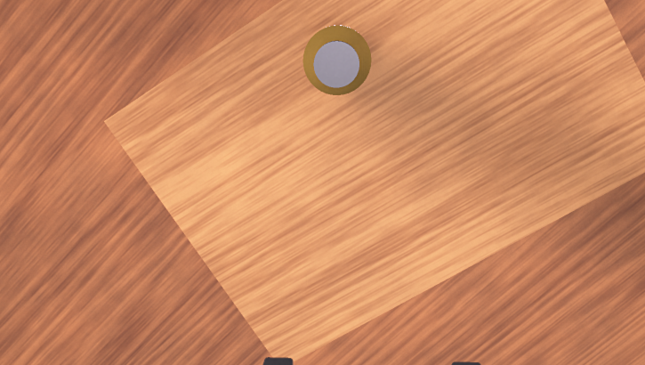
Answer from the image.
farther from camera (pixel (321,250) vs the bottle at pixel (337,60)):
pixel (321,250)
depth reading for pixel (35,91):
54.8 centimeters
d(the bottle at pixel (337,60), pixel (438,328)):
31.8 centimeters
